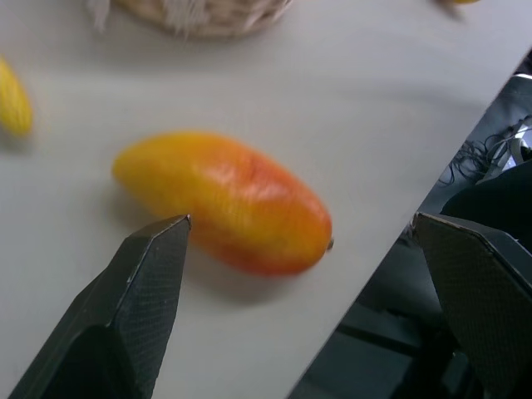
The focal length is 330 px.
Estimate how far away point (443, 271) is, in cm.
8.6
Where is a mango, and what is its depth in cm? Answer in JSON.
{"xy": [224, 203], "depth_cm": 14.6}
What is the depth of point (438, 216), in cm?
9.2
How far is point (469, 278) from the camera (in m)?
0.074
